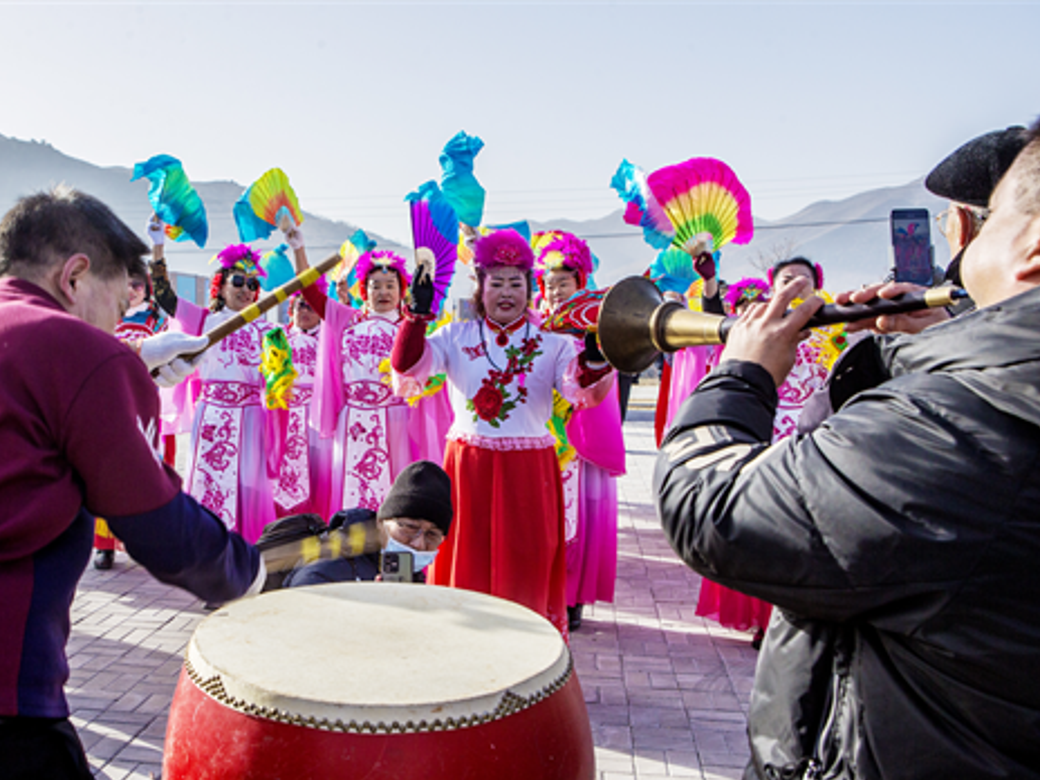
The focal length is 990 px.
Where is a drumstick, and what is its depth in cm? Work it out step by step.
Location: (265, 303)
Edge pixels: (153, 375), (339, 256)
Apparent size = √((339 - 153)² + (375 - 256)²) = 221 px
True size ≈ 36.0 cm
Distance = focal length · true size / apparent size = 990 · 36.0 / 221 = 161.3 cm
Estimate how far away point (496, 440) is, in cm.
210.1
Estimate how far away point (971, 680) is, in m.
0.833
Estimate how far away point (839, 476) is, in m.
0.843
